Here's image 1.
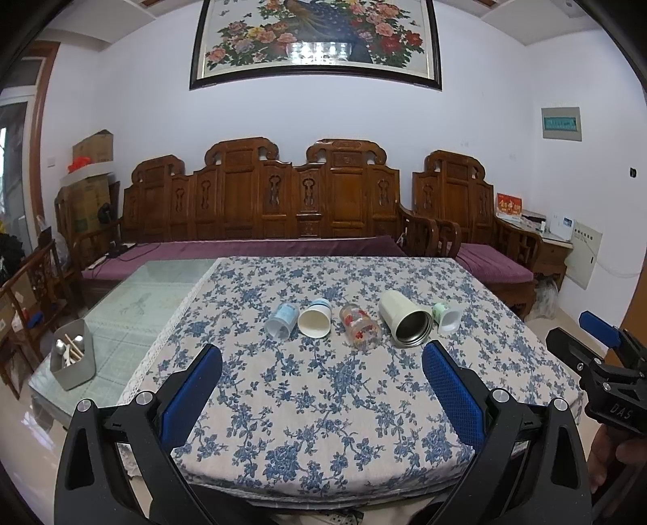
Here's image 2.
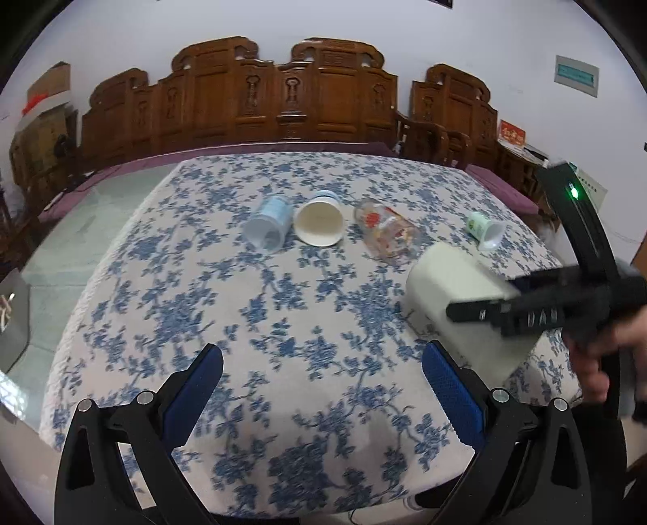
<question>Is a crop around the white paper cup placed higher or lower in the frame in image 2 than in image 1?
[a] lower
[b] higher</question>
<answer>b</answer>
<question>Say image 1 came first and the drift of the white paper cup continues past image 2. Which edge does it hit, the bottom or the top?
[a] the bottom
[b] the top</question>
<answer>b</answer>
